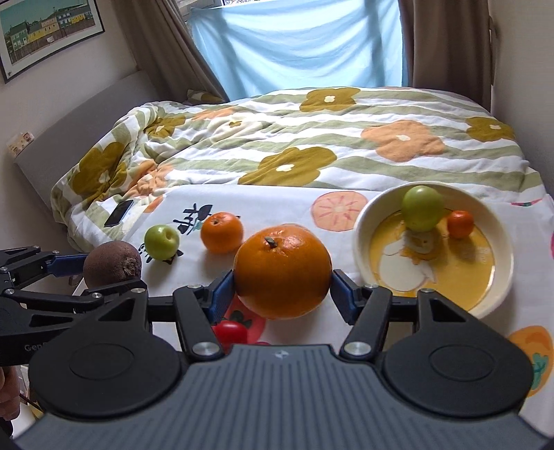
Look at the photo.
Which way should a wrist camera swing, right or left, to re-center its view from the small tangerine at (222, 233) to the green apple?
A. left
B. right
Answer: B.
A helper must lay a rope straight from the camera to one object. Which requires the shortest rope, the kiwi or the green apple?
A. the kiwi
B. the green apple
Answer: A.
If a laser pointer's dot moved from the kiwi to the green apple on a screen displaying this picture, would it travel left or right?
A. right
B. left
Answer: A.
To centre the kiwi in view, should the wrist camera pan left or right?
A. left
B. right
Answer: A.
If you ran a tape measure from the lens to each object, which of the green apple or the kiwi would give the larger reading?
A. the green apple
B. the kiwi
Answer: A.
